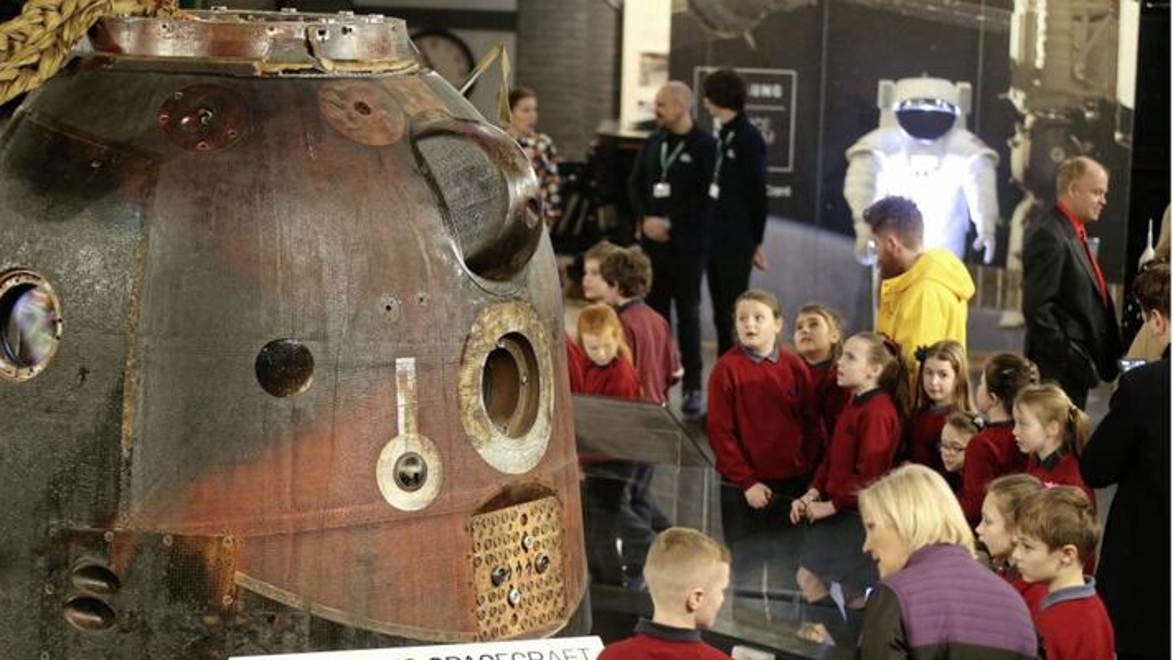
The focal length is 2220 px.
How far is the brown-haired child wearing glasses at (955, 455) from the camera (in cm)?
787.9
